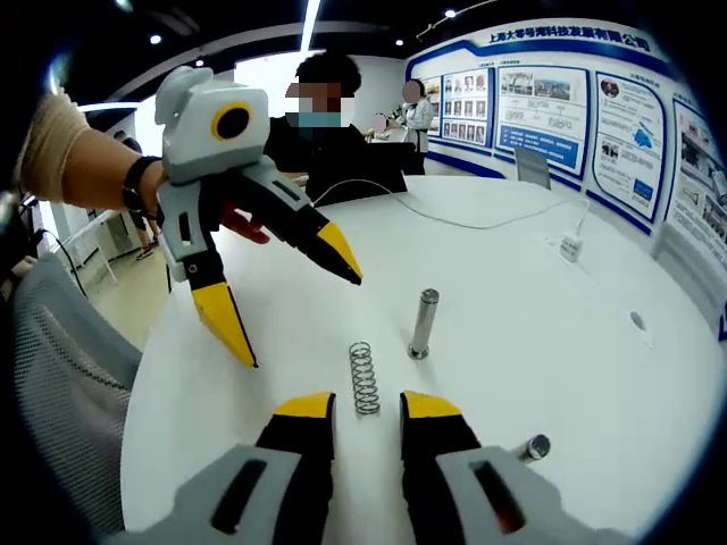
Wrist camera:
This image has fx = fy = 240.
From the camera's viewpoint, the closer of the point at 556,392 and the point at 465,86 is the point at 556,392.
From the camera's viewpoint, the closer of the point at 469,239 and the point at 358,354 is the point at 358,354.
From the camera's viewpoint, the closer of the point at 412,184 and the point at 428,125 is the point at 412,184.
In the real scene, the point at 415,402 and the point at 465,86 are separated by 346.8 cm, point to point.
